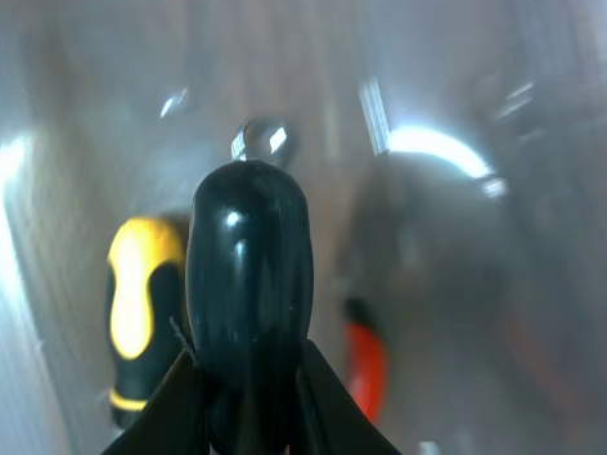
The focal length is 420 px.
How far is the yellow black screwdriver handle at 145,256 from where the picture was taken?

150 mm.

